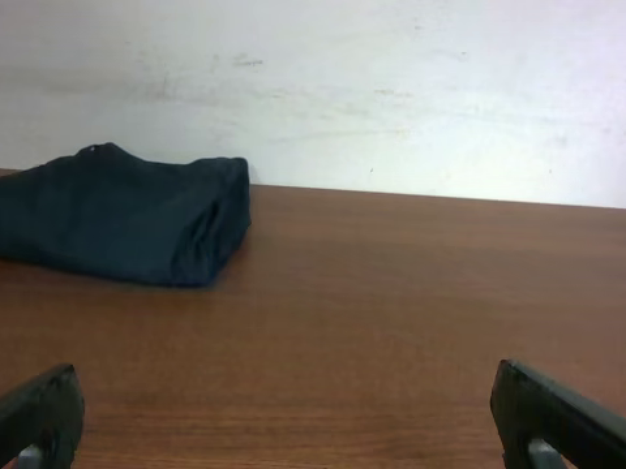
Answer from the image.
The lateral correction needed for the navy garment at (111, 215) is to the left.
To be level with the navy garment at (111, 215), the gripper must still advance 31.5 cm.
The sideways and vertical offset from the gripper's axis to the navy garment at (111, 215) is 17.9 cm to the left and 9.5 cm down.
